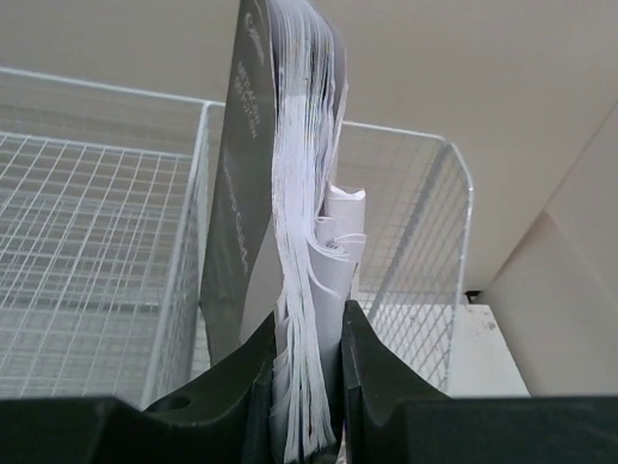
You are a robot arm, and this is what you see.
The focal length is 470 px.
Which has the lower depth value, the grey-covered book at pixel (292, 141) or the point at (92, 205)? grey-covered book at pixel (292, 141)
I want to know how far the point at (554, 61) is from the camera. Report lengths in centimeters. 38.3
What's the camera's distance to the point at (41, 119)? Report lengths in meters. 0.347
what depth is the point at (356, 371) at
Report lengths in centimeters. 8.8
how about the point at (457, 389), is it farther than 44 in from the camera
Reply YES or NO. NO
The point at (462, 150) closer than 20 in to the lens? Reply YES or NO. YES
